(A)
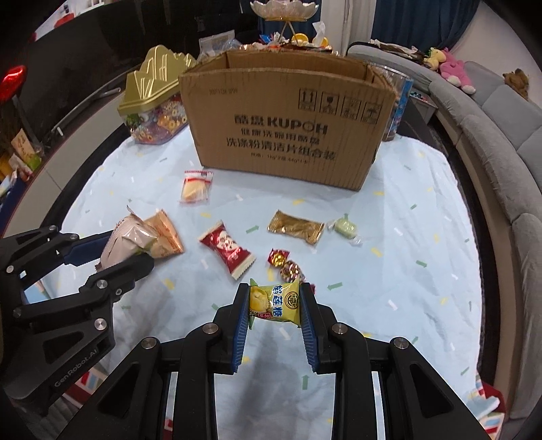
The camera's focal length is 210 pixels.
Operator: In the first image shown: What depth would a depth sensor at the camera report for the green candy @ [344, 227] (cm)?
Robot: 23.0 cm
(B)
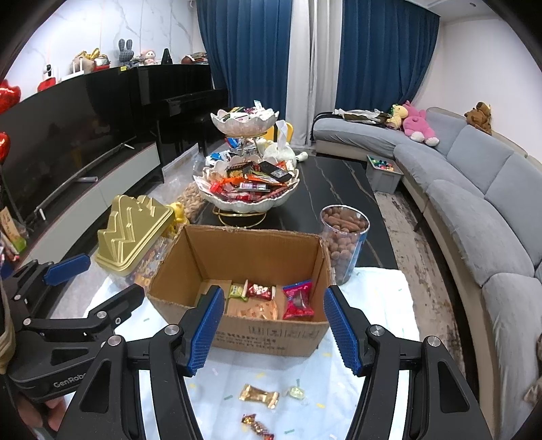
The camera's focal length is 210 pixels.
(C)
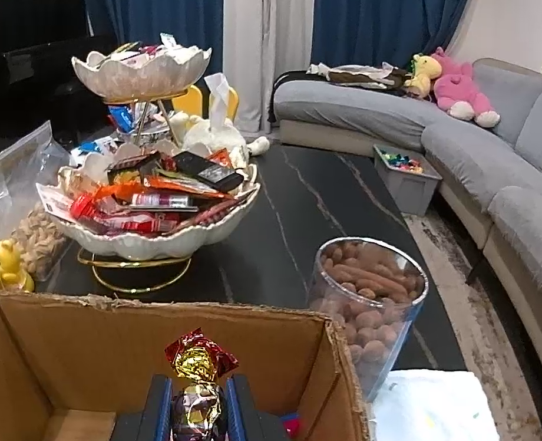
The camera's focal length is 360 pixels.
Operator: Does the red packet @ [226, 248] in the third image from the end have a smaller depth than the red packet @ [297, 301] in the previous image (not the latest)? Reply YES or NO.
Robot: YES
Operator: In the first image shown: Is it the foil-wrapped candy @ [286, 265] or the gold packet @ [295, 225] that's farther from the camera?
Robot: the gold packet
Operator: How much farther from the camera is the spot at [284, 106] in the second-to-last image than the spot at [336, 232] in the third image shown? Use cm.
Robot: 155.4 cm
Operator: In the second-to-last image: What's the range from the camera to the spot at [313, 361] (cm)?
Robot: 30.0 cm
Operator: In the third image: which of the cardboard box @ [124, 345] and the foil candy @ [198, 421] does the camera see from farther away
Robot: the cardboard box
